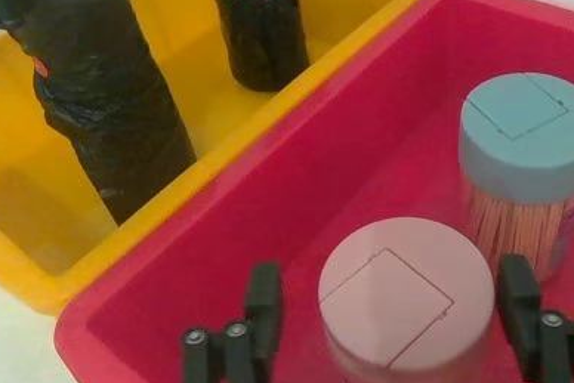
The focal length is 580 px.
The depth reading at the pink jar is 6.1 inches.
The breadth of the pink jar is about 1.9 inches.
